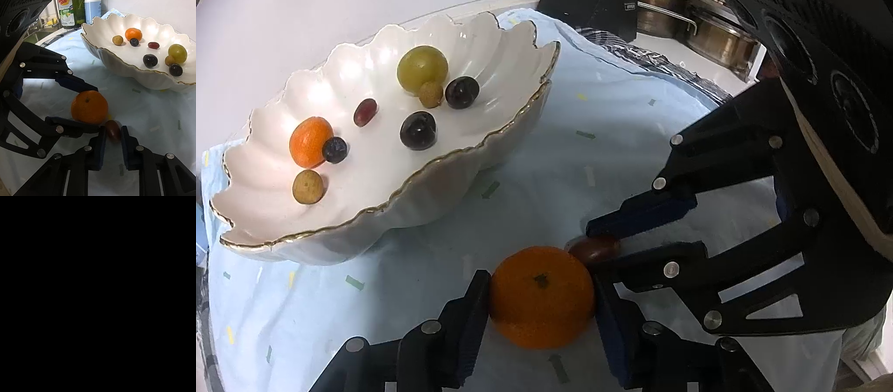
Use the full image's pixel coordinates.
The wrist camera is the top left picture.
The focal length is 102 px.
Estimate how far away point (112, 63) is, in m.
0.118
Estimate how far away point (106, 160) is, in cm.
10.6
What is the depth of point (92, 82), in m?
0.163
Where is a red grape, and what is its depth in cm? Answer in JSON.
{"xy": [113, 131], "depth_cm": 11.4}
